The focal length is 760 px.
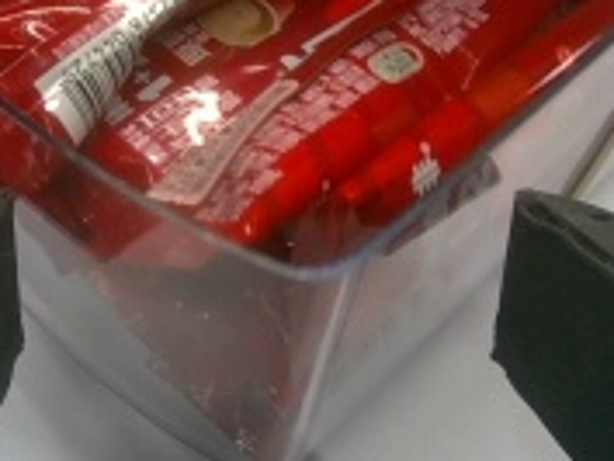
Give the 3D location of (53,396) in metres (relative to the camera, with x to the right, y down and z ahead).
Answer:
(-0.047, 0.031, 0.136)

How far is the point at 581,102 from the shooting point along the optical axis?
12.2 cm

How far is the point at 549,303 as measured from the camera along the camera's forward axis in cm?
9.2

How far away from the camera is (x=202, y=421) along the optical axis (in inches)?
4.89

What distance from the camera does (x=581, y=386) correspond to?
8.8cm

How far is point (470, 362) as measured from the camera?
16.0 cm

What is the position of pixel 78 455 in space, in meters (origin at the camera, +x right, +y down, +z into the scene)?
(-0.040, 0.040, 0.130)

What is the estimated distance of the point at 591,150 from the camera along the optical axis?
144mm

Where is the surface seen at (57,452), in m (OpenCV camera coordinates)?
(-0.044, 0.039, 0.130)

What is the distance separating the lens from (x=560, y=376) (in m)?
0.091

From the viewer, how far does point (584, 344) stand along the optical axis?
0.285 ft

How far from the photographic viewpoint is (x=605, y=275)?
0.274 feet
